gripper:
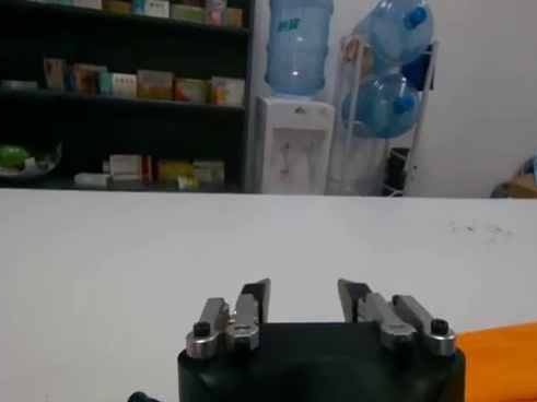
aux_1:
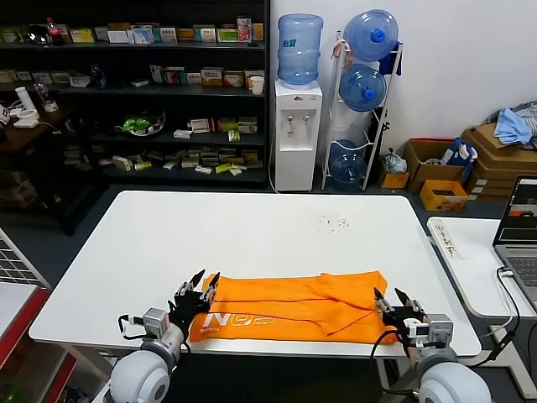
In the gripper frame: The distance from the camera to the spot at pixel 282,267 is 0.43 m.
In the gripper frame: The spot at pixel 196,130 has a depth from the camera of 1.77 m.
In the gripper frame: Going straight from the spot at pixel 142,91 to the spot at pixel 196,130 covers 0.29 m.
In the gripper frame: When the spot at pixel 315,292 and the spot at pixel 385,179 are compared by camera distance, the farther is the spot at pixel 385,179.
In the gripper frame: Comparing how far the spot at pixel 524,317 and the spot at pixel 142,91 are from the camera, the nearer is the spot at pixel 524,317.
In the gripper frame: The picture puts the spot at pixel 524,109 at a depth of 2.04 m.
